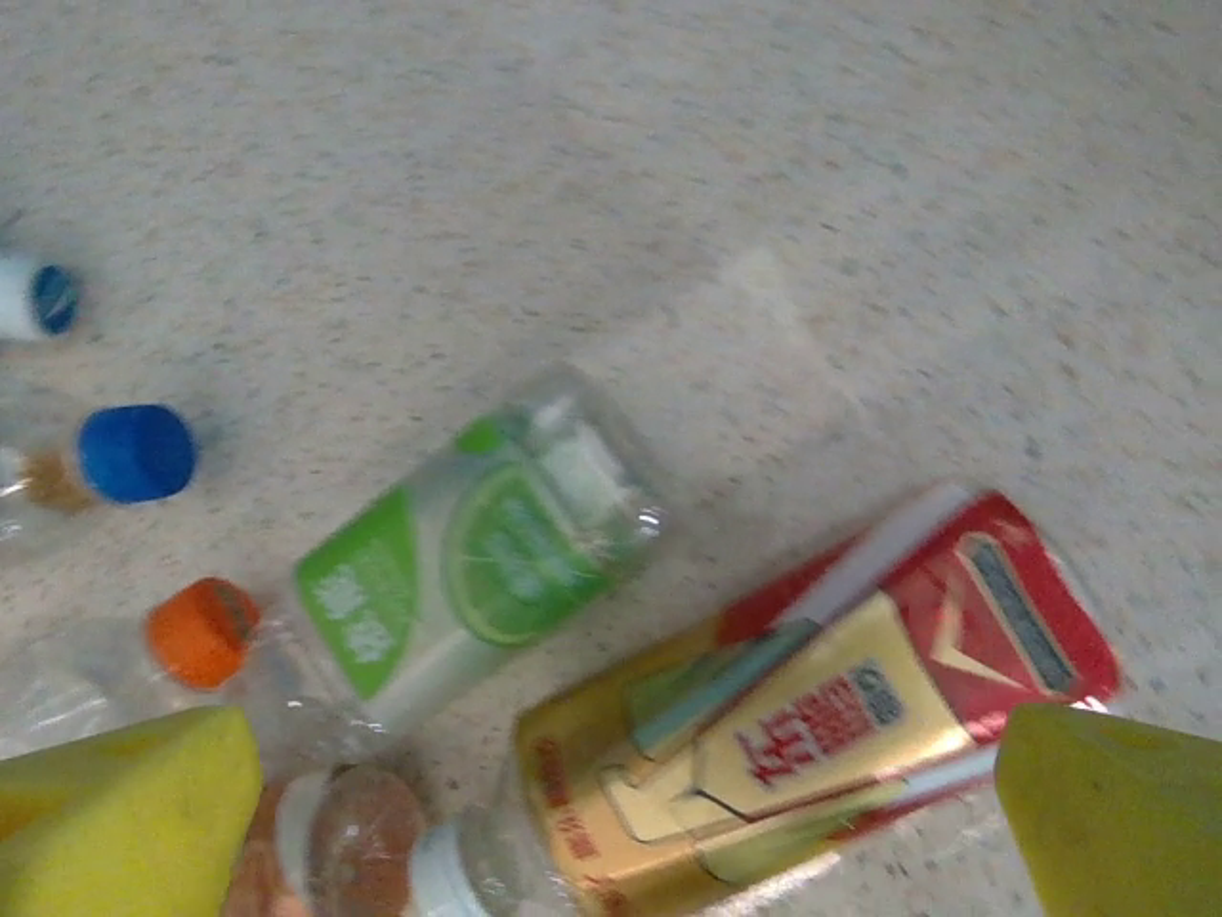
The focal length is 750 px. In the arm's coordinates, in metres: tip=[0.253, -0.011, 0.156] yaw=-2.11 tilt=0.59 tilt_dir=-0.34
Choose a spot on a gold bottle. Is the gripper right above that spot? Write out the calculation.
Gold bottle: at (821, 707)
Going straight down, the gripper lands at: (673, 648)
Error right in the image ~ 0.034 m
Error up in the image ~ -0.011 m
Image right, in the arm's axes = (cos(yaw), sin(yaw)) = (cos(-2.11), sin(-2.11)) = (-0.513, -0.858)
Image up, in the arm's axes = (-sin(yaw), cos(yaw)) = (0.858, -0.513)
Move = error right * image right + error up * image up = 0.034 * (-0.513, -0.858) + (-0.011) * (0.858, -0.513) = (-0.027, -0.024) m
Goal = tip + move = (0.253, -0.011) + (-0.027, -0.024) = (0.226, -0.035) m
Length of the move = sqrt((-0.027)**2 + (-0.024)**2) = 0.036 m
Lined up (within 0.02 m)? 0.036 >= 0.02, so no
